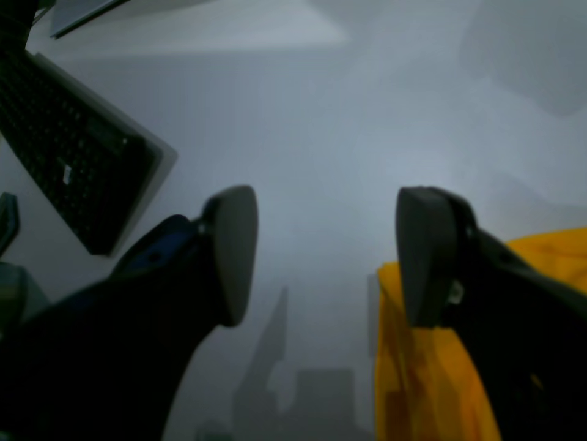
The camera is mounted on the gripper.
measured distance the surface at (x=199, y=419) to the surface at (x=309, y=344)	12.3cm
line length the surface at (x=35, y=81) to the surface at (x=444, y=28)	57.9cm
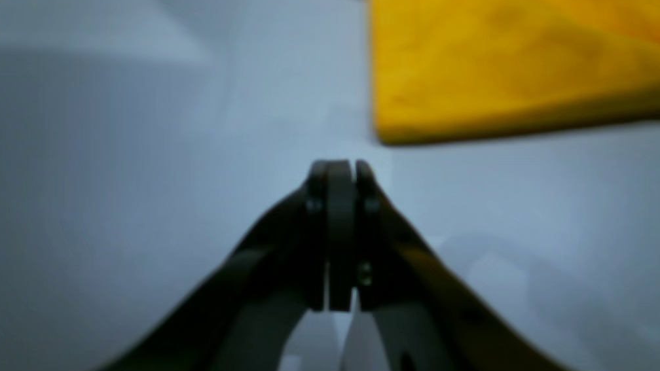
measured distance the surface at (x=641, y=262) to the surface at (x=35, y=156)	32.9cm
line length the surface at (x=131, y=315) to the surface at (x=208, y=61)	15.3cm
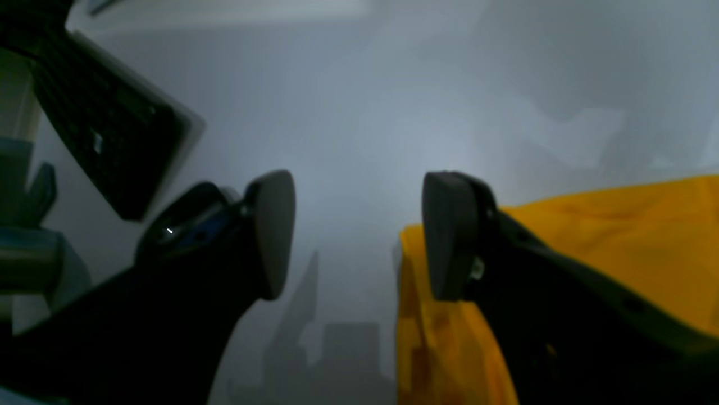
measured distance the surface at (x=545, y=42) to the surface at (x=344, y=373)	24.0cm
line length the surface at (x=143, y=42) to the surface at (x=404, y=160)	46.3cm
